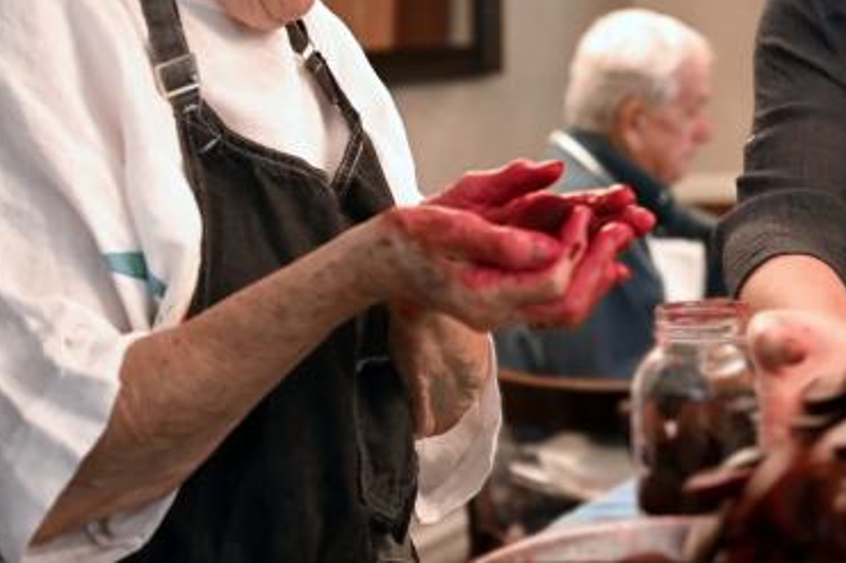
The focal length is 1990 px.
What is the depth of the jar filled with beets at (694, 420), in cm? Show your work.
Opposite edges: (680, 302), (694, 513)
Real size ≈ 14.7 cm
Size in the image = √((694 − 680)² + (513 − 302)²) = 211 px
Distance from the camera = focal length × real size ÷ size in the image = 1990 × 14.7 ÷ 211 = 138.6 cm
